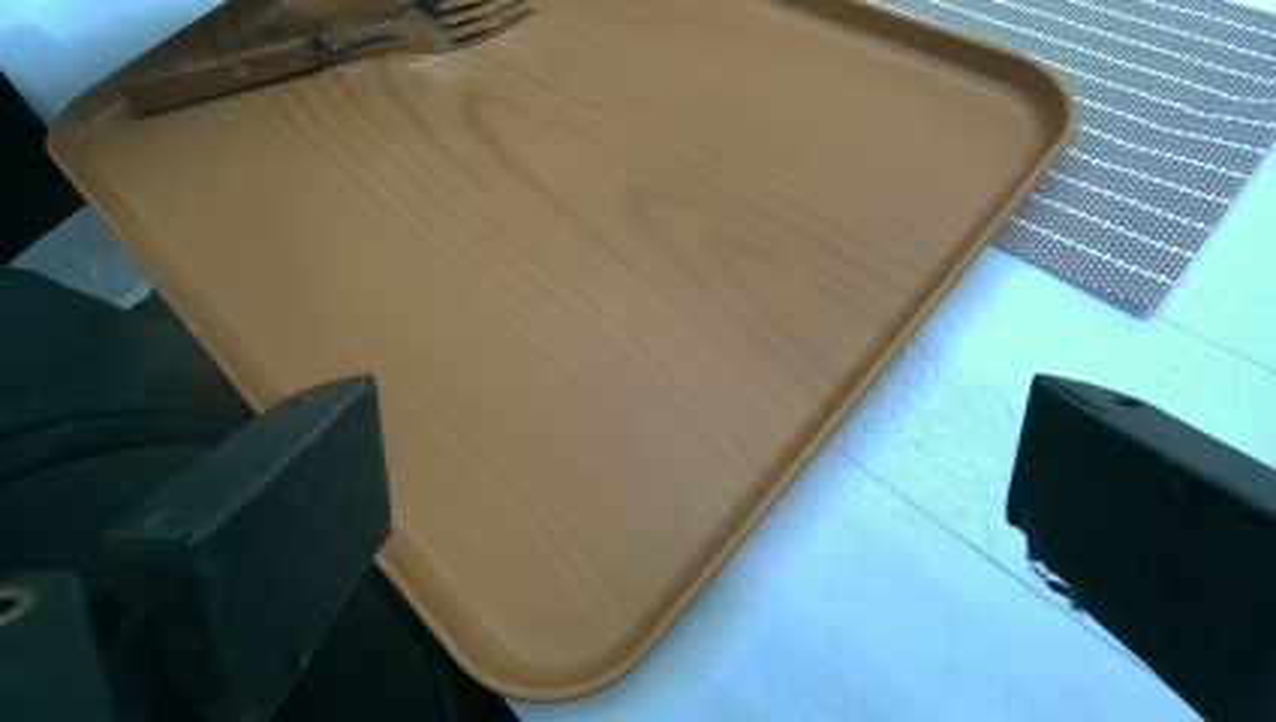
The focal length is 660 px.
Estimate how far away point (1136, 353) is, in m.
0.186
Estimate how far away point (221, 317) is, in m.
0.243
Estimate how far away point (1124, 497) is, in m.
0.075
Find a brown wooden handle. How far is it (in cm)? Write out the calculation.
Pixel: (293, 58)
Opposite edges: (130, 102), (322, 51)
Span in the image = √((322 - 130)² + (102 - 51)²) = 199 px
Physical span ≈ 9.8 cm
Depth = focal length · physical span / span in the image = 660 · 9.8 / 199 = 32.5 cm
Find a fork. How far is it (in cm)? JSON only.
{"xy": [209, 82], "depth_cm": 32.1}
